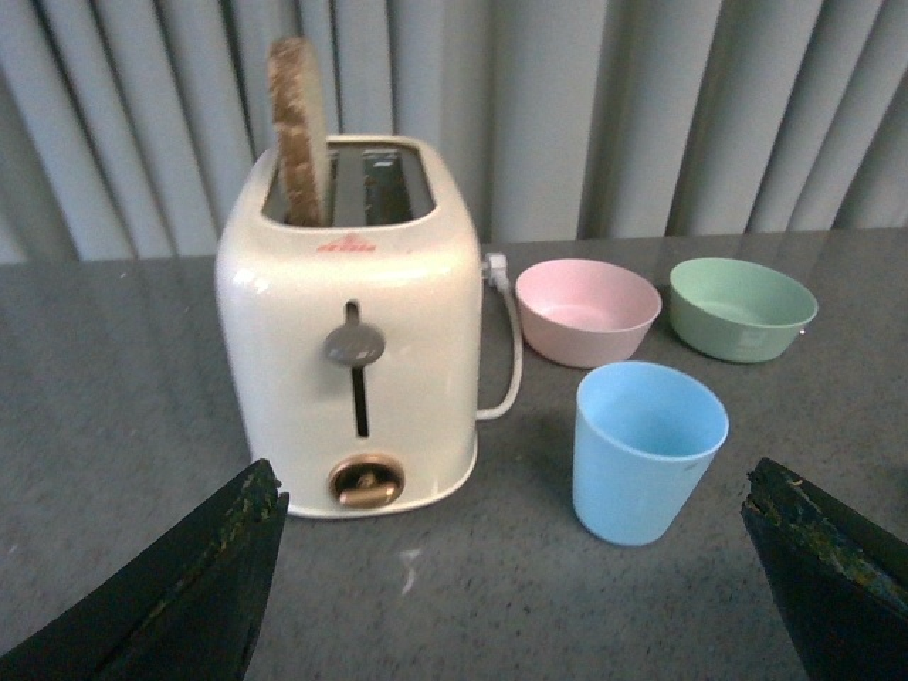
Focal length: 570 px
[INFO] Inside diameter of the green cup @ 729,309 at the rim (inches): 4.6
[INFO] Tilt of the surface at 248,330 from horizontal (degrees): 85
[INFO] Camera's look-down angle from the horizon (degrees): 35
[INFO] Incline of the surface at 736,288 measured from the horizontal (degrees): 70
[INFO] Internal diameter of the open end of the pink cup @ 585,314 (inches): 4.4
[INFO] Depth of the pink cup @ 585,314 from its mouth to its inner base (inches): 1.6
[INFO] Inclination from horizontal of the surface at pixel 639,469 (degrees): 82
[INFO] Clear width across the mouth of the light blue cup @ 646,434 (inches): 2.8
